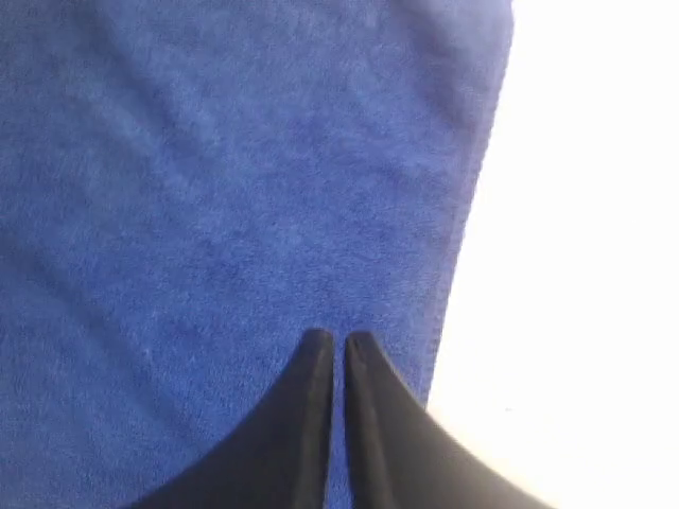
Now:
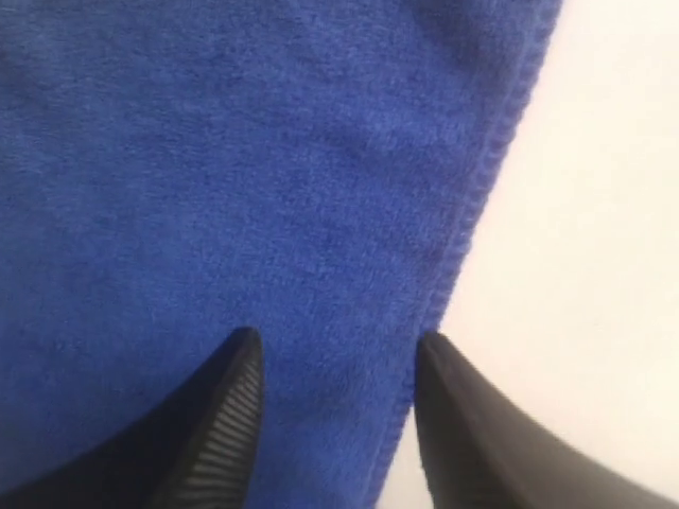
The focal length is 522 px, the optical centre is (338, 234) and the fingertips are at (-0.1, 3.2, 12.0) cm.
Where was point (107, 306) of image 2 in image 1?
[238, 293]
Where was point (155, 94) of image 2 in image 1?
[274, 147]
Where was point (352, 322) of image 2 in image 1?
[399, 290]
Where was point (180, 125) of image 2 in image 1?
[289, 167]
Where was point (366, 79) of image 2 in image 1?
[400, 135]
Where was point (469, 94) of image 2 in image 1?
[457, 143]
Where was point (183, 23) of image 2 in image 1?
[293, 104]
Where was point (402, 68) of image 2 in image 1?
[420, 129]
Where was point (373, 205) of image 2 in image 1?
[407, 211]
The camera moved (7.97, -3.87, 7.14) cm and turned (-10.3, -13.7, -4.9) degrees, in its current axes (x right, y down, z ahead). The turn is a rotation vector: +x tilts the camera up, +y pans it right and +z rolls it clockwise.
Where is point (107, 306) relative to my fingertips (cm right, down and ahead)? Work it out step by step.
Same point in image 1: (238, 293)
Lens distortion: small
Corrected for the turn = (238, 293) rotated by (10.3, 13.7, 4.9) degrees = (364, 195)
Shift in x = 364 − 107 = 257 px
Pixels from centre = 364 − 338 = 26 px
Depth = (focal length × move right − pixels from centre × move ahead) / shift = (522 × 7.97 − 26 × 7.14) / 257 = (4160.34 − 185.64) / 257 = 3974.7 / 257 = 15.5 cm
Right of the camera = (x − centre x) × depth / focal length = (107 − 338) × 15.5 / 522 = -6.9 cm
Down from the camera = (y − centre y) × depth / focal length = (306 − 234) × 15.5 / 522 = 2.1 cm
From the fingertips = (right, down, depth) − fingertips = (-6.9, 2.1, 15.5) − (-0.1, 3.2, 12.0) = (-6.8, -1.1, 3.5) cm
Is that point where the fingertips would close? no
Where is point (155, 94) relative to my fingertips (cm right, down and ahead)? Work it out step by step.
Same point in image 1: (274, 147)
Lens distortion: small
Corrected for the turn = (274, 147) rotated by (10.3, 13.7, 4.9) degrees = (412, 46)
Shift in x = 412 − 155 = 257 px
Pixels from centre = 412 − 338 = 74 px
Depth = (focal length × move right − pixels from centre × move ahead) / shift = (522 × 7.97 − 74 × 7.14) / 257 = (4160.34 − 528.36) / 257 = 3631.98 / 257 = 14.1 cm
Right of the camera = (x − centre x) × depth / focal length = (155 − 338) × 14.1 / 522 = -4.9 cm
Down from the camera = (y − centre y) × depth / focal length = (94 − 234) × 14.1 / 522 = -3.8 cm
From the fingertips = (right, down, depth) − fingertips = (-4.9, -3.8, 14.1) − (-0.1, 3.2, 12.0) = (-4.8, -7.0, 2.1) cm
Is that point where the fingertips would close? no
